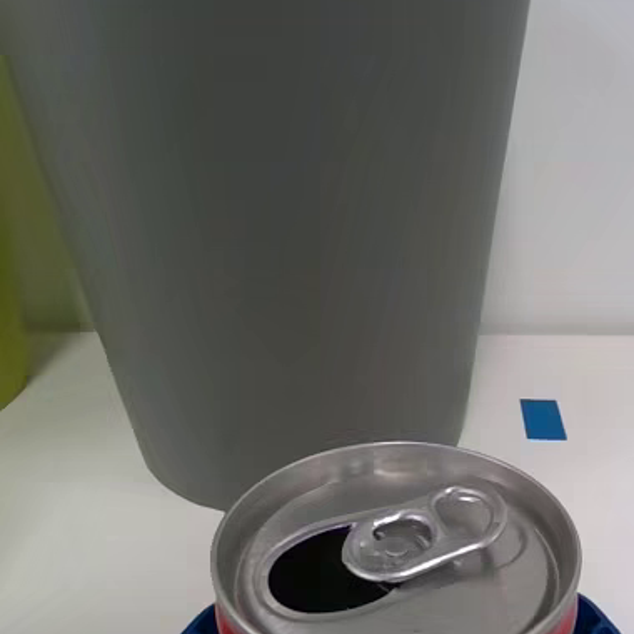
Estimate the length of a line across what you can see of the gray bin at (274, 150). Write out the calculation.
Physical span ~ 15.4 cm
Edge pixels: (49, 174), (499, 174)
Apparent span = 499 - 49 = 450 px
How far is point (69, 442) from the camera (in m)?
0.31
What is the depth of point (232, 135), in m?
0.18
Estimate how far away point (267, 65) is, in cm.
17.2
